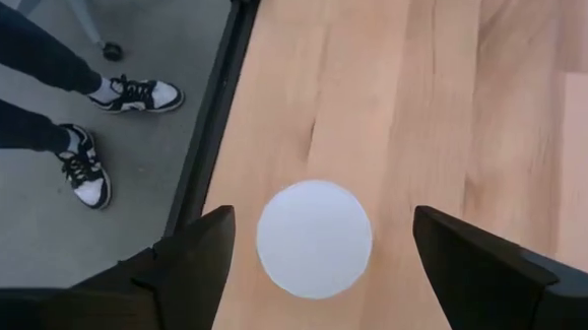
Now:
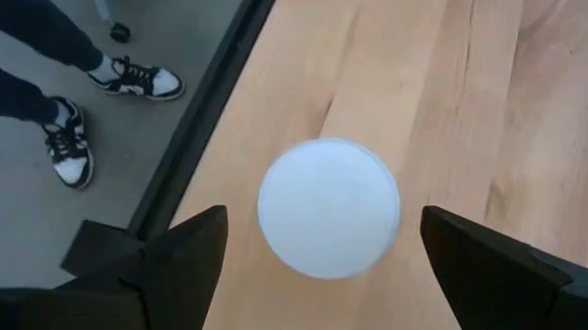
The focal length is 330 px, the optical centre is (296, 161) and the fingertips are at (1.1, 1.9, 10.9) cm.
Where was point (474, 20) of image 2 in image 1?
[436, 27]
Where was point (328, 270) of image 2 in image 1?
[320, 291]
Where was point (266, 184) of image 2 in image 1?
[263, 221]
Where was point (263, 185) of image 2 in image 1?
[261, 219]
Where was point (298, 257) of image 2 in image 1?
[293, 283]
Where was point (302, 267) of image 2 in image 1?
[296, 291]
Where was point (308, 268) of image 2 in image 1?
[301, 291]
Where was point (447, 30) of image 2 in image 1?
[411, 41]
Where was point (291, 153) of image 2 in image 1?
[282, 195]
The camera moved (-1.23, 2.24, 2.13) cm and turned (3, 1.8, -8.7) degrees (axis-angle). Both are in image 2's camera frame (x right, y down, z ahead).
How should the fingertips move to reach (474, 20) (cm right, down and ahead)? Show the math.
In image 1: (436, 27)
Lens distortion: small
With the camera's turn undone = (436, 27) rotated by (-3, -1.8, 8.7) degrees = (438, 69)
Shift in y = 69 - 20 = 49 px
Pixels from centre = 69 - 161 = -92 px
Depth = (focal length * move down - pixels from centre * move ahead) / shift = (330 * 2.24 - (-92) * 2.13) / 49 = (739.2 - (-195.96)) / 49 = 935.16 / 49 = 19.1 cm
Right of the camera ≈ 10.5 cm
Down from the camera ≈ -8.3 cm
Offset = (right, down, depth) - fingertips = (10.5, -8.3, 19.1) - (1.1, 1.9, 10.9) = (9.4, -10.2, 8.2) cm
Would the fingertips close on that exact spot? no
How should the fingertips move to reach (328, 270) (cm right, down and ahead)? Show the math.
In image 1: (320, 291)
Lens distortion: small
With the camera's turn undone = (320, 291) rotated by (-3, -1.8, 8.7) degrees = (288, 313)
Shift in y = 313 - 270 = 43 px
Pixels from centre = 313 - 161 = 152 px
Depth = (focal length * move down - pixels from centre * move ahead) / shift = (330 * 2.24 - 152 * 2.13) / 43 = (739.2 - 323.76) / 43 = 415.44 / 43 = 9.7 cm
Right of the camera = (x - centre x) * depth / focal length = (328 - 296) * 9.7 / 330 = 0.9 cm
Down from the camera = (y - centre y) * depth / focal length = (270 - 161) * 9.7 / 330 = 3.2 cm
Offset = (right, down, depth) - fingertips = (0.9, 3.2, 9.7) - (1.1, 1.9, 10.9) = (-0.2, 1.3, -1.2) cm
Would the fingertips close on that exact spot? yes
